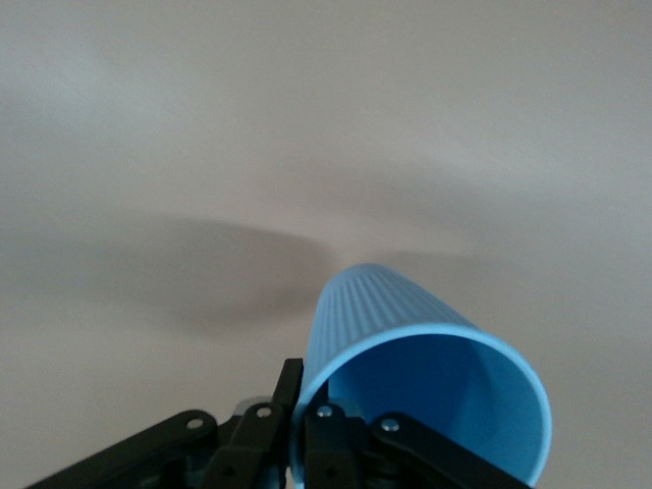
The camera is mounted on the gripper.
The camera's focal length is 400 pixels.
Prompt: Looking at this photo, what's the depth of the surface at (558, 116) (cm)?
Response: 26.1 cm

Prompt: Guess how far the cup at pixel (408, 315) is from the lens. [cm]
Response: 13.4 cm

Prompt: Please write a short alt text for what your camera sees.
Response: A black robot gripper holds a light blue ribbed cup above a plain pale surface.

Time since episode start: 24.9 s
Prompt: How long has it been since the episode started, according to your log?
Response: 24.9 s

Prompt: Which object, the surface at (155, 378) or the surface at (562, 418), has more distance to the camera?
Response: the surface at (562, 418)

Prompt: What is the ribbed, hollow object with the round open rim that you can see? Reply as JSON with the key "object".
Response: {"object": "cup"}

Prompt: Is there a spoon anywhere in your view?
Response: No, there isn't.

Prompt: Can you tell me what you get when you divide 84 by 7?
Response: Dividing 84 by 7 gives 12.

